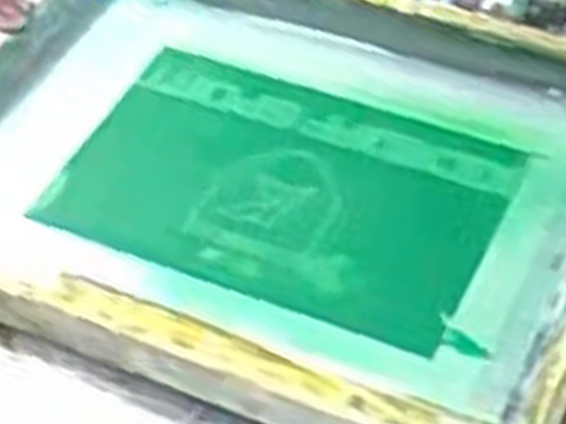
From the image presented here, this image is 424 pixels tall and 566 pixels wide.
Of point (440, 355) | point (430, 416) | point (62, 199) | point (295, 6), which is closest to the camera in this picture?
point (430, 416)

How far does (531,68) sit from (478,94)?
53 millimetres

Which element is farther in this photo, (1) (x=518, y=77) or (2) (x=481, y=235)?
(1) (x=518, y=77)

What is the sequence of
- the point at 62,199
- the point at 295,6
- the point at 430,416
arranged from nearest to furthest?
the point at 430,416, the point at 62,199, the point at 295,6

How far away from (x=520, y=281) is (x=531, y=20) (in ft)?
1.06

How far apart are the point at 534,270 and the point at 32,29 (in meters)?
0.44

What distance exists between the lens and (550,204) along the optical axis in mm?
991

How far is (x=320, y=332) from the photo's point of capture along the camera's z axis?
34.90 inches

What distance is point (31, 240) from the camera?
0.94m

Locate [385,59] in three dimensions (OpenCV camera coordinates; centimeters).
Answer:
(8.1, -12.0, 110.7)

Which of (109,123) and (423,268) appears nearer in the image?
(423,268)

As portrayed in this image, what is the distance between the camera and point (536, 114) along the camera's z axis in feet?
3.47

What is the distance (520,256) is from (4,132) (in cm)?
40.2

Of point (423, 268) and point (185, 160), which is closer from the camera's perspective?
point (423, 268)

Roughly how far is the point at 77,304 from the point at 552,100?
409 millimetres

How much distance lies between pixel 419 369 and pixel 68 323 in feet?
0.72

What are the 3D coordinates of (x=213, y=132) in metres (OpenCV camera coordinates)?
(-0.052, -0.061, 1.061)

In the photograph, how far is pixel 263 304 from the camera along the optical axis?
0.90 m

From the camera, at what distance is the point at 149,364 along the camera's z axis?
0.86 meters

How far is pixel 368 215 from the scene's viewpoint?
976 mm

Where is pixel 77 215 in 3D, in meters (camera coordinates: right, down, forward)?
(-0.148, 0.003, 1.003)

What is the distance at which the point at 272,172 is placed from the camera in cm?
101.7

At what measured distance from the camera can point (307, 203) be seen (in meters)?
0.99
